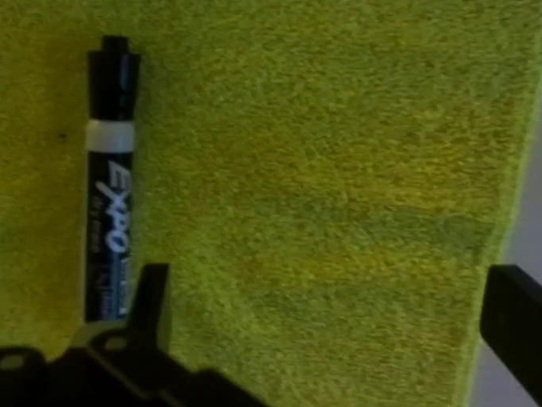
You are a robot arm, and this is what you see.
- Can you see the black Expo dry-erase marker?
= Yes.
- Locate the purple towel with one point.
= Not in the image.
- Point to the yellow-green towel, then give the depth in centimetres.
= (312, 112), 20.7 cm
